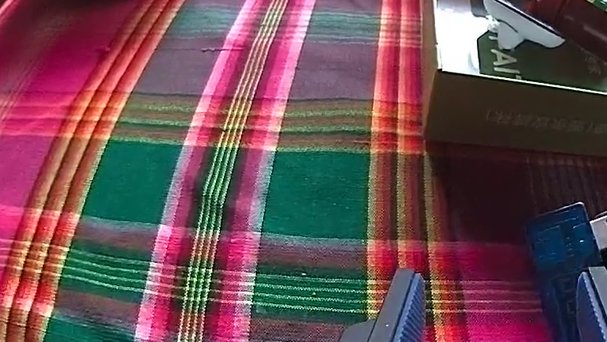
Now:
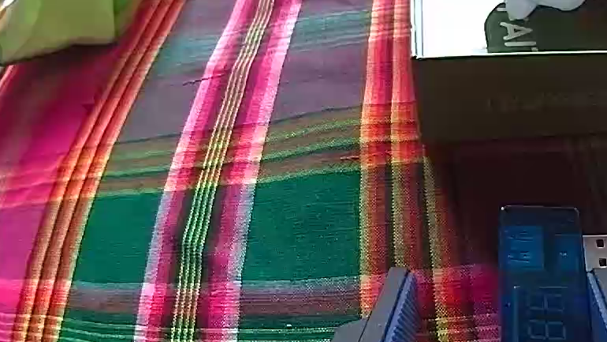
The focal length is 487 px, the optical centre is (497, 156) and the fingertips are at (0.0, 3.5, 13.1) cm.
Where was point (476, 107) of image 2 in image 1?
[476, 117]
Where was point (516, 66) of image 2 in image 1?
[509, 90]
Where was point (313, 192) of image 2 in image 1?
[327, 165]
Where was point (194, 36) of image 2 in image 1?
[211, 7]
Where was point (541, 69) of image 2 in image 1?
[529, 96]
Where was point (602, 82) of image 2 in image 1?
[575, 114]
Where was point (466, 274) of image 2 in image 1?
[455, 248]
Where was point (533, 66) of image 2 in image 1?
[523, 92]
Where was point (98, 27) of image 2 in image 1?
out of view
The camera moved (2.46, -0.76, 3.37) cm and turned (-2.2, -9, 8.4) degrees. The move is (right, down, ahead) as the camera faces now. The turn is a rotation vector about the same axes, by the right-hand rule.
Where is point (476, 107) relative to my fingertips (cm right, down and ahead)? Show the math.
In image 1: (476, 117)
Lens distortion: small
With the camera's turn undone = (476, 117) rotated by (2.2, 9, -8.4) degrees = (546, 96)
Disparity in x = 546 - 476 = 70 px
Pixels from centre = 546 - 497 = 49 px
Depth = (focal length * move right - pixels from centre * move ahead) / disparity = (487 * 2.46 - 49 * 3.37) / 70 = (1198.02 - 165.13) / 70 = 1032.89 / 70 = 14.8 cm
Right of the camera = (x - centre x) * depth / focal length = (476 - 497) * 14.8 / 487 = -0.6 cm
Down from the camera = (y - centre y) * depth / focal length = (107 - 156) * 14.8 / 487 = -1.5 cm
Offset = (right, down, depth) - fingertips = (-0.6, -1.5, 14.8) - (0.0, 3.5, 13.1) = (-0.6, -5.0, 1.7) cm
If I closed now, would that point be between the fingertips? no
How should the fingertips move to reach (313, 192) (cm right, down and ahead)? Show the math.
In image 1: (327, 165)
Lens distortion: small
With the camera's turn undone = (327, 165) rotated by (2.2, 9, -8.4) degrees = (410, 165)
Disparity in x = 410 - 313 = 97 px
Pixels from centre = 410 - 497 = -87 px
Depth = (focal length * move right - pixels from centre * move ahead) / disparity = (487 * 2.46 - (-87) * 3.37) / 97 = (1198.02 - (-293.19)) / 97 = 1491.21 / 97 = 15.4 cm
Right of the camera ~ -6.1 cm
Down from the camera ~ 1.2 cm
Offset = (right, down, depth) - fingertips = (-6.1, 1.2, 15.4) - (0.0, 3.5, 13.1) = (-6.1, -2.3, 2.3) cm
If I closed now, would that point be between the fingertips? no
